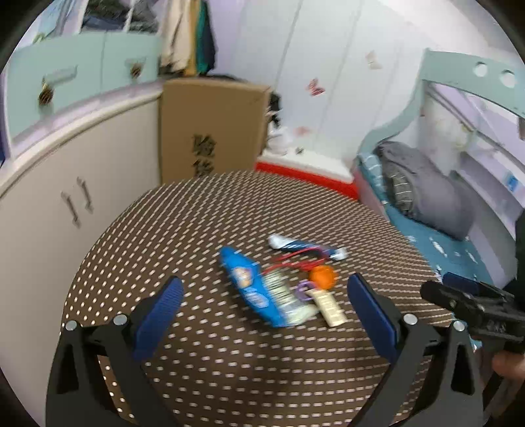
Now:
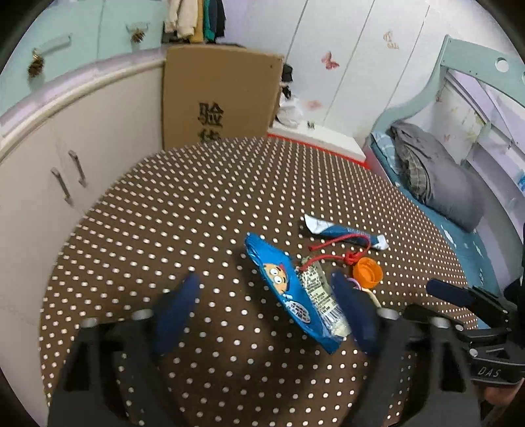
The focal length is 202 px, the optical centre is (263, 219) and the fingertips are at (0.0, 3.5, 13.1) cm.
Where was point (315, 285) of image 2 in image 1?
[275, 285]
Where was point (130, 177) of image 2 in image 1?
[131, 210]
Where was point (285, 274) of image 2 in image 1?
[250, 274]
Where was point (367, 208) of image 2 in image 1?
[334, 225]
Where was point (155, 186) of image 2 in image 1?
[151, 216]
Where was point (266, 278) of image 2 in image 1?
[234, 275]
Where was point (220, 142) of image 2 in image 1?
[210, 175]
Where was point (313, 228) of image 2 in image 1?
[277, 244]
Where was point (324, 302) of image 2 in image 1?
[282, 298]
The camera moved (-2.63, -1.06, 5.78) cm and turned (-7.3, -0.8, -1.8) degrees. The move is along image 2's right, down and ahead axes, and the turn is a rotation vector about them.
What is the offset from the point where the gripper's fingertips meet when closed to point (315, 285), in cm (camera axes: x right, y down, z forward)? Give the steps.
Match in image 1: (275, 285)
Lens distortion: too large to triangulate
Depth ≈ 15.3 cm
Right of the camera ≈ 4.2 cm
Down from the camera ≈ 5.4 cm
Offset = (right, down, depth) − fingertips = (4.2, 5.4, 15.3) − (0.0, 3.5, 13.1) = (4.2, 1.9, 2.2) cm
Is that point where the fingertips would close? no
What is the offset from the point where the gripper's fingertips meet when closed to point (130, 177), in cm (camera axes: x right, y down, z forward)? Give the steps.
Match in image 1: (131, 210)
Lens distortion: too large to triangulate
Depth ≈ 19.6 cm
Right of the camera ≈ -15.7 cm
Down from the camera ≈ -4.9 cm
Offset = (right, down, depth) − fingertips = (-15.7, -4.9, 19.6) − (0.0, 3.5, 13.1) = (-15.7, -8.4, 6.5) cm
Is that point where the fingertips would close? no
